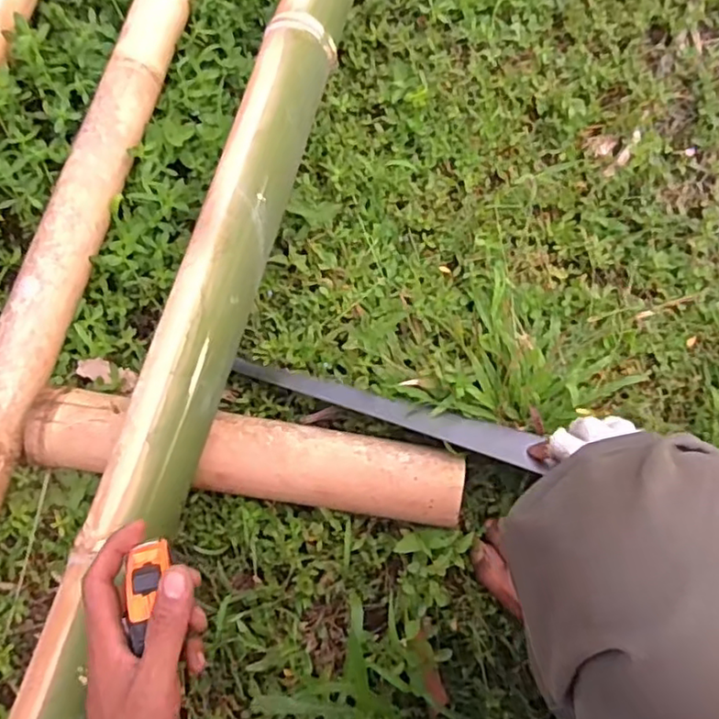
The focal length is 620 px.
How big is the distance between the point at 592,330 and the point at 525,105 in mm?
304

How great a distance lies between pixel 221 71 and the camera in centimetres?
76.6

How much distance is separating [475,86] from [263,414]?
0.481 metres

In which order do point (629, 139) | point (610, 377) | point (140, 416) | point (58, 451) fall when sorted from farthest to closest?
1. point (629, 139)
2. point (610, 377)
3. point (58, 451)
4. point (140, 416)

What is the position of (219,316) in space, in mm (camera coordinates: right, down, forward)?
(-129, -39, 570)

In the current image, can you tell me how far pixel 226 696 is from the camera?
604 mm

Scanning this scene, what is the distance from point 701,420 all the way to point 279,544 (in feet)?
1.491

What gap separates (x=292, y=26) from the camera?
648mm

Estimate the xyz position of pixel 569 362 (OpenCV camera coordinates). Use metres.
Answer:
(0.227, 0.003, 0.666)

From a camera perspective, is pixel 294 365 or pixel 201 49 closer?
pixel 294 365

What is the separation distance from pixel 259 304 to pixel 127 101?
27.6cm

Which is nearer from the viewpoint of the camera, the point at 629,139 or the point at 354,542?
the point at 354,542

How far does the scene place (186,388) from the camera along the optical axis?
21.52 inches

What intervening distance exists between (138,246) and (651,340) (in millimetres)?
578

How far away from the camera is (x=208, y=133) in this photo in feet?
2.390

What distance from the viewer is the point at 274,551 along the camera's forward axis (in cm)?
61.2

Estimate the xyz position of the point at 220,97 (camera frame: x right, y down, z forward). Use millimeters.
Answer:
(-170, -320, 757)

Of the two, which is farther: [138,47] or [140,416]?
[138,47]

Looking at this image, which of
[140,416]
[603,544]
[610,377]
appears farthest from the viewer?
[610,377]

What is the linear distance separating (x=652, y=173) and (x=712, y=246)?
0.111m

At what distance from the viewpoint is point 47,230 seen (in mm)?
664

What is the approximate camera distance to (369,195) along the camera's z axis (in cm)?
73.3

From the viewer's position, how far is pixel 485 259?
700 millimetres
